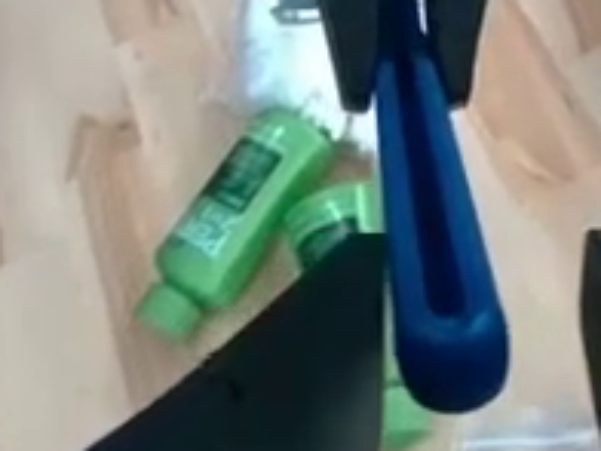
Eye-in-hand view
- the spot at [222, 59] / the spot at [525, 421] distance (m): 0.22
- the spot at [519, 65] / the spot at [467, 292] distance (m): 0.33
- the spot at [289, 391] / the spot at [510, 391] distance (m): 0.29
